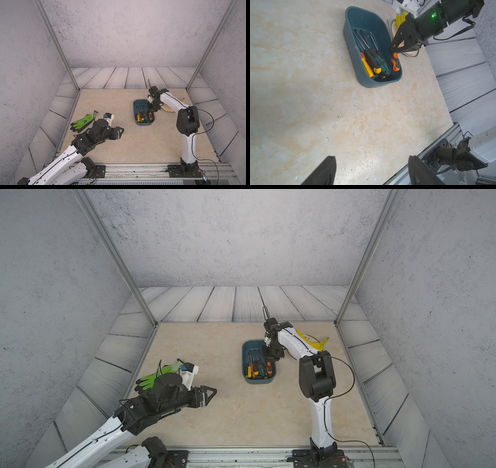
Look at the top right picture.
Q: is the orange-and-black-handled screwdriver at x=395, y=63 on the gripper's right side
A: Yes.
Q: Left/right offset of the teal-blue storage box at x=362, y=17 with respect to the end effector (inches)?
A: 0.8in left to line up with the teal-blue storage box at x=362, y=17.
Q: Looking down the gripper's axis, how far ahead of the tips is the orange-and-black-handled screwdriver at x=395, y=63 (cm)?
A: 30.7cm or so.
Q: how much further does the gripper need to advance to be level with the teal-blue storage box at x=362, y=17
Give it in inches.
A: It's 15.1in.
